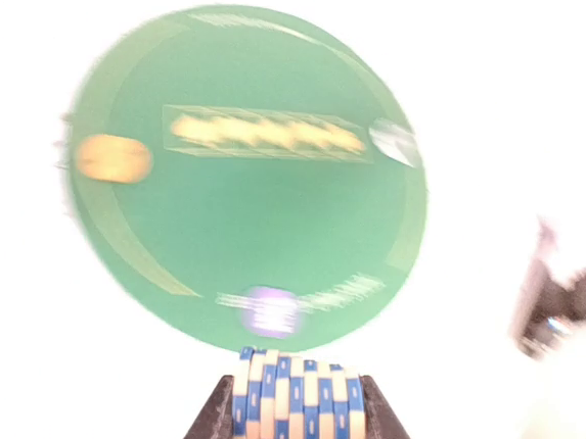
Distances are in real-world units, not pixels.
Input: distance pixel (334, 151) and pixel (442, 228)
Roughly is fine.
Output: 19 cm
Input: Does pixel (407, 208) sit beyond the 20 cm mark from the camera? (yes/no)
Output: yes
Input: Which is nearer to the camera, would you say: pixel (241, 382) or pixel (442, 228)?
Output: pixel (241, 382)
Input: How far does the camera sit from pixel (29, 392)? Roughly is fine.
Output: 21 cm
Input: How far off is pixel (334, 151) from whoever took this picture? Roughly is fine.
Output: 42 cm
